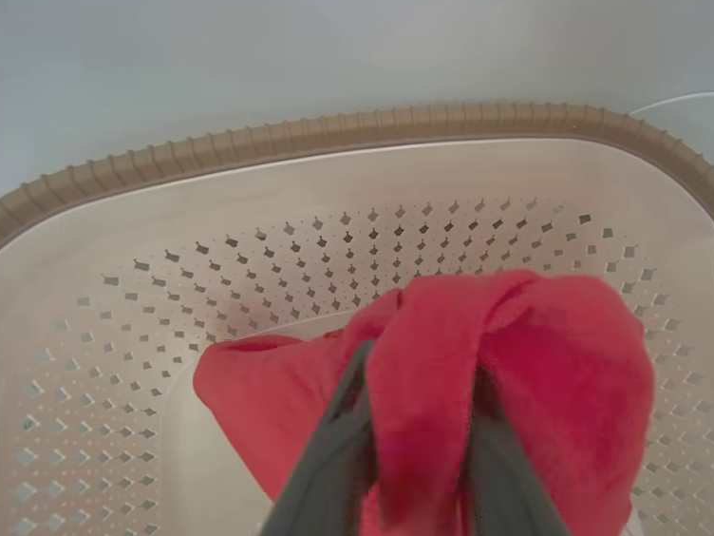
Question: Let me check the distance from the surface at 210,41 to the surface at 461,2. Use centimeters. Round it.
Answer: 9 centimetres.

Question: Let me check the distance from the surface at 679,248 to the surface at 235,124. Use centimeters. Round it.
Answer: 19 centimetres.

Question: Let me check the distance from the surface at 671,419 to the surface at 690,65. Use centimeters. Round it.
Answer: 15 centimetres.

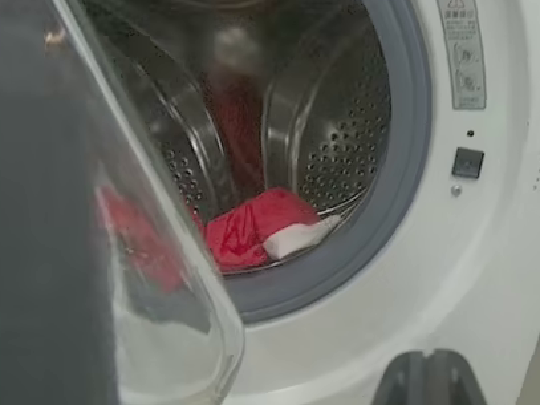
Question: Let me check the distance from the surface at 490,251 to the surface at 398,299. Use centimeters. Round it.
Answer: 8 centimetres.

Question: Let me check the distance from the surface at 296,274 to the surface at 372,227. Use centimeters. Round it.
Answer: 7 centimetres.

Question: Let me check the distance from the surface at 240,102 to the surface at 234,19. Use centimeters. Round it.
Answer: 9 centimetres.

